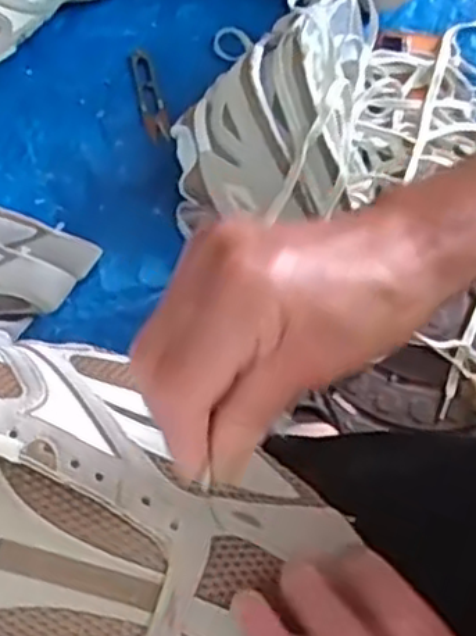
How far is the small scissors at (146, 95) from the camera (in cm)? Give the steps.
Edge pixels: (133, 51), (162, 141)
Actual size parallel to the image plane ≈ 9.0 cm
Apparent size = √((162 - 133)² + (141 - 51)²) = 95 px
Focal length ≈ 870 px
Depth = focal length × actual size / apparent size = 870 × 9.0 / 95 = 82.4 cm
